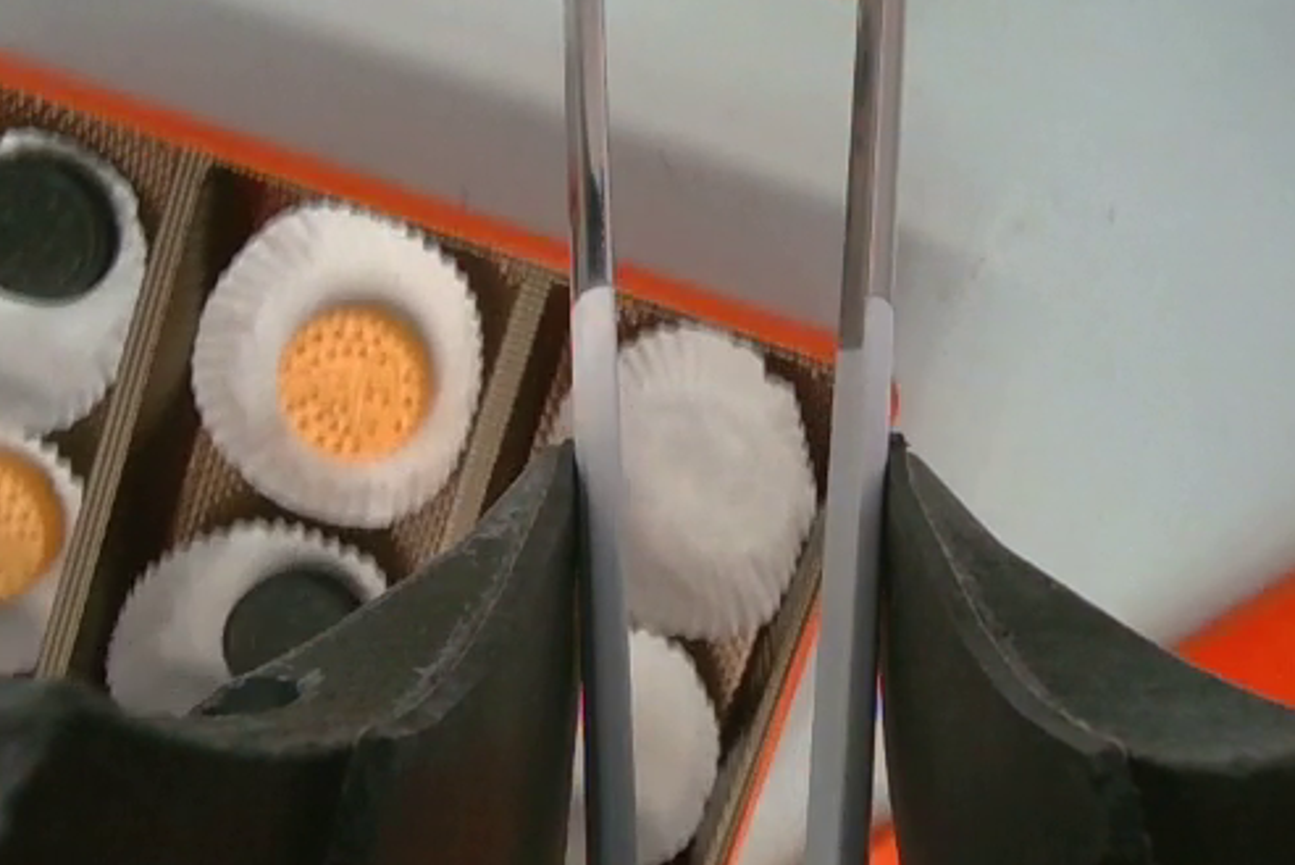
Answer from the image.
After trading the spots of the orange cookie at (355, 379) and the black cookie at (38, 224), which way would the black cookie at (38, 224) have moved in the picture, right or left?
Answer:
right
With the photo rotated by two full turns, is the black cookie at (38, 224) to the left or right of the orange cookie at (355, 379)?
Answer:
left
Ranked by vertical place in the image, with rank 1 nearest the top edge, which of the orange cookie at (355, 379) or the black cookie at (38, 224) has the higher-numbered rank?
Answer:
the orange cookie
